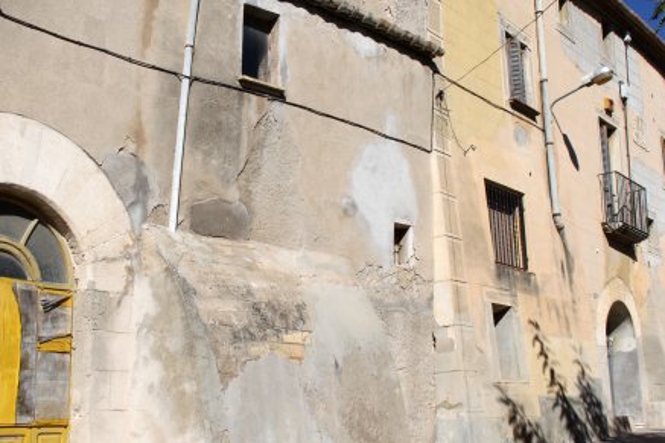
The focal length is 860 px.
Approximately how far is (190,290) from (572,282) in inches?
327

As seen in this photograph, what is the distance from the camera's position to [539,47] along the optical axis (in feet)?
47.3

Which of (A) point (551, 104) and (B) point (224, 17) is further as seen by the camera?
(A) point (551, 104)

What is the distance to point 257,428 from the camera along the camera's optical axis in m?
7.02

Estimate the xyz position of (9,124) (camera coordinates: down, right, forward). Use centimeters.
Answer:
(-77, -256, 676)

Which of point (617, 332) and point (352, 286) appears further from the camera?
point (617, 332)

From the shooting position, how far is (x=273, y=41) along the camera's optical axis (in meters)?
9.44

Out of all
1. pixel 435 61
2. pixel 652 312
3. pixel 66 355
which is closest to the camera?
pixel 66 355

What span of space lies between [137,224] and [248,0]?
2.90 meters

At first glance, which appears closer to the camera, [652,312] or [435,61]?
[435,61]

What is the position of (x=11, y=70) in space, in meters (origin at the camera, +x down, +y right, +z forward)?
(-1.21, -2.58, 6.85)

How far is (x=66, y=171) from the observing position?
7121 mm

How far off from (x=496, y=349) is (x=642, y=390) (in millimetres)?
5802

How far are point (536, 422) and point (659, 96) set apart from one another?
1140 cm

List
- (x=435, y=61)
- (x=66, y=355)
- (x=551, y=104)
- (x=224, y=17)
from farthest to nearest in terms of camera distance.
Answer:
(x=551, y=104)
(x=435, y=61)
(x=224, y=17)
(x=66, y=355)

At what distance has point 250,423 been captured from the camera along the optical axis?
6.96 metres

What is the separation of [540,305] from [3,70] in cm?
848

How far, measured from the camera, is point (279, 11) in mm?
9394

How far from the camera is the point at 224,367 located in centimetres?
695

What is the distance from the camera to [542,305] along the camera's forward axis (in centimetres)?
1267

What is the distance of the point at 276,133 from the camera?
908 cm

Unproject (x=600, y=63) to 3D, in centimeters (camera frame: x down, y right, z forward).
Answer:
(-310, 525, 1700)

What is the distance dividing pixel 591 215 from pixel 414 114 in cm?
544
